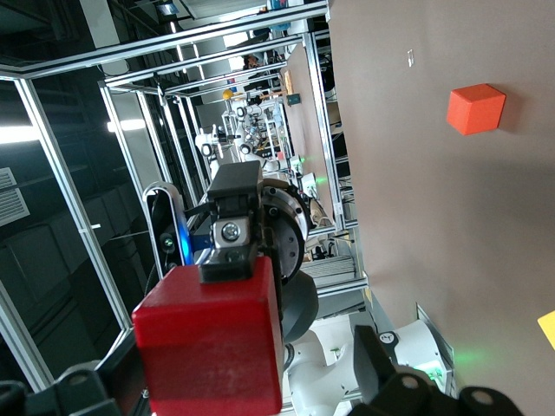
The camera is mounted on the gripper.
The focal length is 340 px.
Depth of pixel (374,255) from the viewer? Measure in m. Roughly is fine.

About 1.35 m

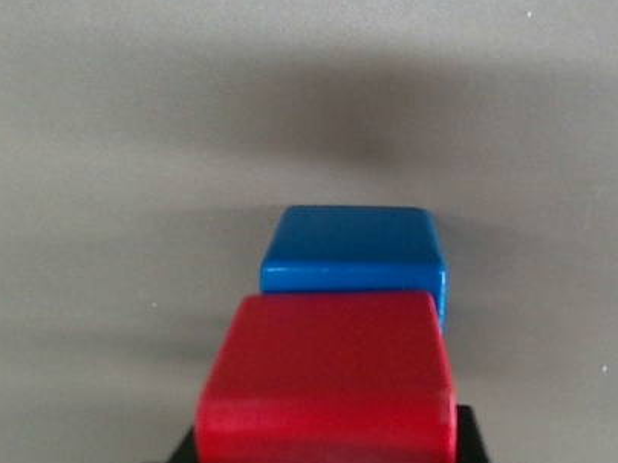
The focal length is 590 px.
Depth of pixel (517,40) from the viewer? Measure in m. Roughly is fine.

About 0.17 m

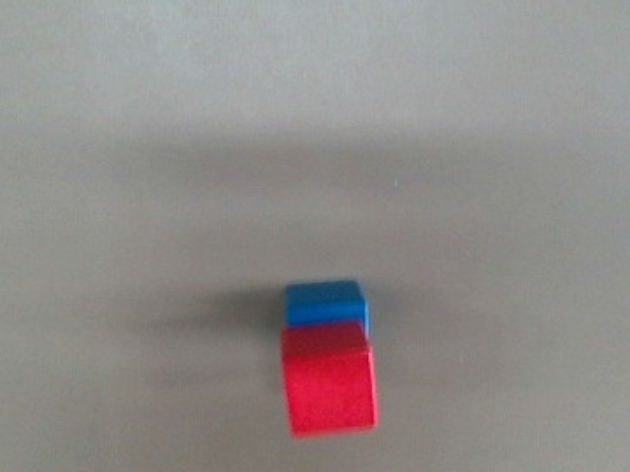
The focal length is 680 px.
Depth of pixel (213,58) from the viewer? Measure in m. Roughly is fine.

About 0.42 m

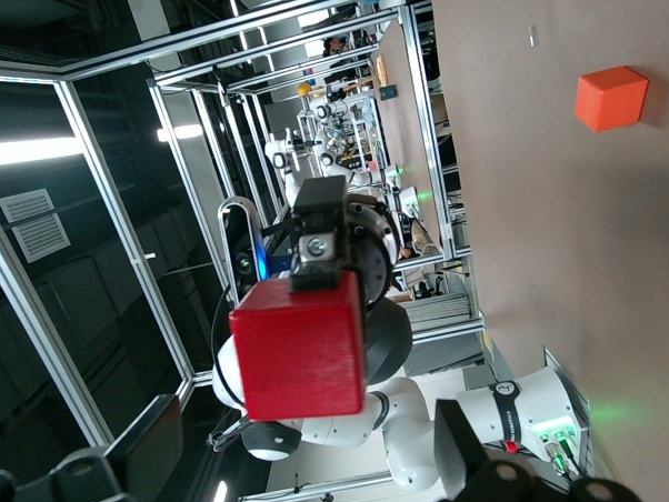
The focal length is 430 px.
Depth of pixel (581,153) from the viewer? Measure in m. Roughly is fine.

About 0.62 m

